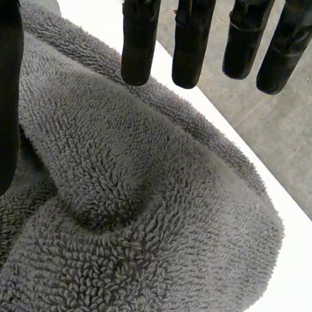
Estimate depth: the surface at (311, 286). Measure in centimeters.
The surface at (311, 286) lies at roughly 40.9 centimeters from the camera.
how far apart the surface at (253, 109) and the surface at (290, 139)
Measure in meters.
A straight line from the surface at (253, 109) to the surface at (290, 139) would be 0.087 meters long.
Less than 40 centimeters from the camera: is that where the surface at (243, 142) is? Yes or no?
no
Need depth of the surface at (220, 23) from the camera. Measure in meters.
The distance from the camera to the surface at (220, 23) is 0.684 meters.
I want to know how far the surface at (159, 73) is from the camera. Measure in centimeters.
Looking through the camera, the surface at (159, 73) is about 62.3 centimeters away.
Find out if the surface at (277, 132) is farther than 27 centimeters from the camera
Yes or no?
yes
